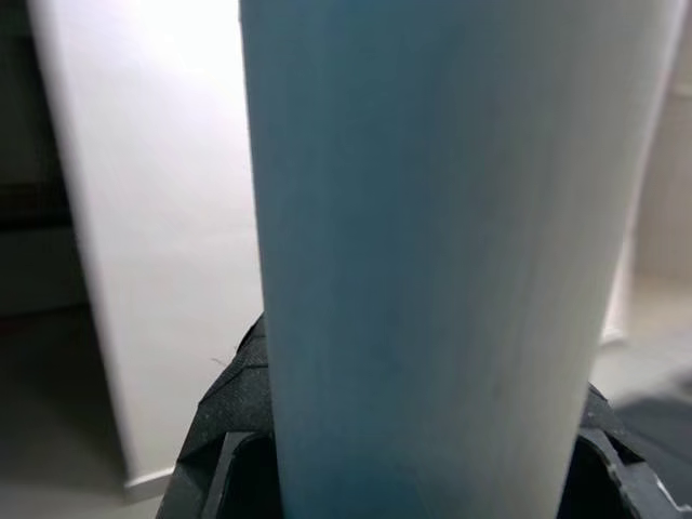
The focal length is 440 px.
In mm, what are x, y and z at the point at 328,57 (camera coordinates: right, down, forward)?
(-2, -19, 42)

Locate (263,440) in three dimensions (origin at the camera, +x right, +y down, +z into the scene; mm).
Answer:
(-12, 26, 60)

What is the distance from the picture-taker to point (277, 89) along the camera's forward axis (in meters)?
0.05

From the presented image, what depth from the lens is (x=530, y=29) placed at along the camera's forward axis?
40 millimetres

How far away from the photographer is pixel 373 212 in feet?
0.15

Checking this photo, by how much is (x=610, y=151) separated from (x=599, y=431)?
4.2 centimetres

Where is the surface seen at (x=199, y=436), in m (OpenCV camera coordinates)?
(-0.021, 0.026, 0.062)

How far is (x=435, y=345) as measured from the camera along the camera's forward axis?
49 mm

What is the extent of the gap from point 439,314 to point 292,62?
0.03m

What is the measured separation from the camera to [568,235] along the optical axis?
0.05m

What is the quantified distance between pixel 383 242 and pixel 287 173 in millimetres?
13

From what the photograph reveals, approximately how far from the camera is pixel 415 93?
1.61 inches

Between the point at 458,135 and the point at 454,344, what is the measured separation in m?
0.02

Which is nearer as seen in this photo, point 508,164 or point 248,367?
point 508,164

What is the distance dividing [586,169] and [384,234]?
0.86 inches

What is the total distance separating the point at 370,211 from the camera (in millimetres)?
45

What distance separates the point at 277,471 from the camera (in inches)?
2.40

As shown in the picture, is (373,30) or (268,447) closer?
(373,30)

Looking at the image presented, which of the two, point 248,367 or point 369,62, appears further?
point 248,367

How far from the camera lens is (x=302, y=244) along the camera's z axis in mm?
50

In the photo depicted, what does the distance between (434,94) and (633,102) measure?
0.02 m
